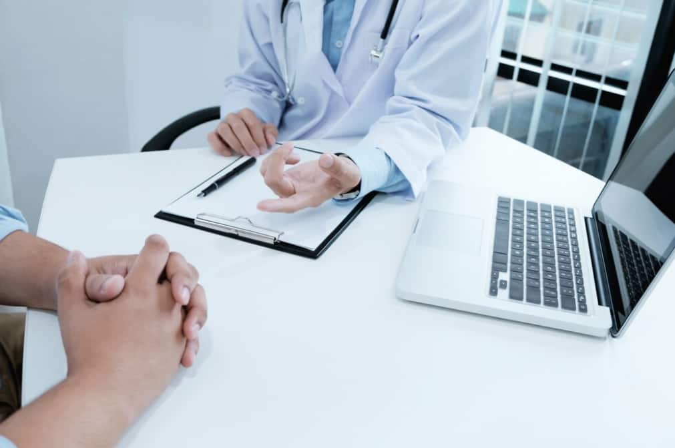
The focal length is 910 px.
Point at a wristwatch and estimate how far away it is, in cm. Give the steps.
Position in the image: (354, 190)
Endpoints: (344, 152), (350, 198)
Span in pixels = √((350 − 344)² + (198 − 152)²) = 46 px
True span ≈ 6.3 cm
Distance = focal length × true span / span in pixels = 910 × 6.3 / 46 = 124.6 cm
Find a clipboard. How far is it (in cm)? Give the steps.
Position in the image: (258, 223)
Endpoints: (159, 211), (349, 223)
Span in pixels = √((349 − 159)² + (223 − 211)²) = 190 px
True span ≈ 25.1 cm
Distance = focal length × true span / span in pixels = 910 × 25.1 / 190 = 120.2 cm
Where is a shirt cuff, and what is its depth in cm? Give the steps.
Position in the image: (376, 171)
Endpoints: (351, 148), (400, 191)
Span in pixels = √((400 − 351)² + (191 − 148)²) = 65 px
True span ≈ 9.0 cm
Distance = focal length × true span / span in pixels = 910 × 9.0 / 65 = 126.0 cm
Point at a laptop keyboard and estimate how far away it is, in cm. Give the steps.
Position in the image: (538, 255)
Endpoints: (509, 198), (563, 309)
Span in pixels = √((563 − 509)² + (309 − 198)²) = 123 px
True span ≈ 15.3 cm
Distance = focal length × true span / span in pixels = 910 × 15.3 / 123 = 113.2 cm
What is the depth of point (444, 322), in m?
1.035
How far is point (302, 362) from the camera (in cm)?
96.7
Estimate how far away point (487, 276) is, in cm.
108.4
